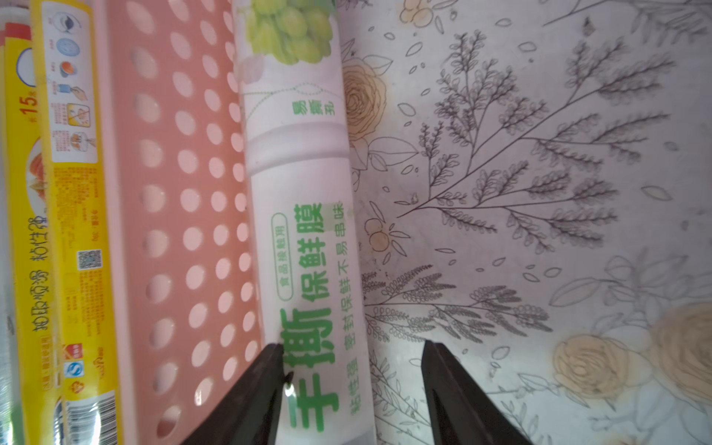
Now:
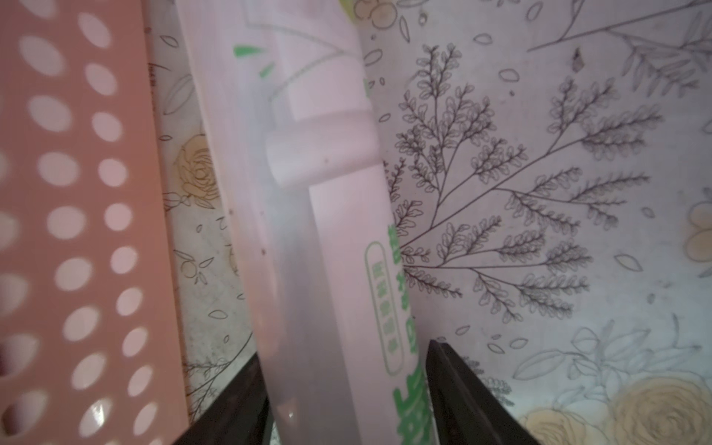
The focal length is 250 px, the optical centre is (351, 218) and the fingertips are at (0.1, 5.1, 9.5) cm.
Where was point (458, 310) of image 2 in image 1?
[493, 244]
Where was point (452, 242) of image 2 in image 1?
[485, 186]
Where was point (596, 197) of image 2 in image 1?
[617, 137]
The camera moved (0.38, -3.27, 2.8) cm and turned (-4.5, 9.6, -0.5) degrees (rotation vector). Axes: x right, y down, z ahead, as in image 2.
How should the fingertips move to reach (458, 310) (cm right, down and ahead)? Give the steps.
In image 1: (493, 244)
Lens distortion: small
With the camera's turn undone = (493, 244) rotated by (4.5, -9.6, 0.5) degrees = (441, 224)
Disparity in y = 224 − 310 = -86 px
Pixels from centre = 224 − 218 = 6 px
Depth = (focal length × move down − pixels from centre × move ahead) ÷ disparity = (250 × (-3.27) − 6 × 2.8) ÷ (-86) = (-817.5 − 16.8) ÷ (-86) = -834.3 ÷ (-86) = 9.7 cm
Right of the camera ≈ 4.2 cm
Down from the camera ≈ 3.3 cm
Offset = (right, down, depth) − fingertips = (4.2, 3.3, 9.7) − (0.1, 5.1, 9.5) = (4.1, -1.8, 0.2) cm
If I closed now, would that point be between the fingertips? maybe
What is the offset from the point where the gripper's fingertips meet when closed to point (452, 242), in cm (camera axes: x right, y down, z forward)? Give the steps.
In image 1: (485, 186)
Lens distortion: small
With the camera's turn undone = (485, 186) rotated by (4.5, -9.6, 0.5) degrees = (437, 170)
Disparity in y = 170 − 242 = -72 px
Pixels from centre = 170 − 218 = -48 px
Depth = (focal length × move down − pixels from centre × move ahead) ÷ disparity = (250 × (-3.27) − (-48) × 2.8) ÷ (-72) = (-817.5 − (-134.4)) ÷ (-72) = -683.1 ÷ (-72) = 9.5 cm
Right of the camera = (x − centre x) × depth ÷ focal length = (452 − 351) × 9.5 ÷ 250 = 3.8 cm
Down from the camera = (y − centre y) × depth ÷ focal length = (242 − 218) × 9.5 ÷ 250 = 0.9 cm
Offset = (right, down, depth) − fingertips = (3.8, 0.9, 9.5) − (0.1, 5.1, 9.5) = (3.7, -4.2, 0.0) cm
If I closed now, would that point be between the fingertips? no
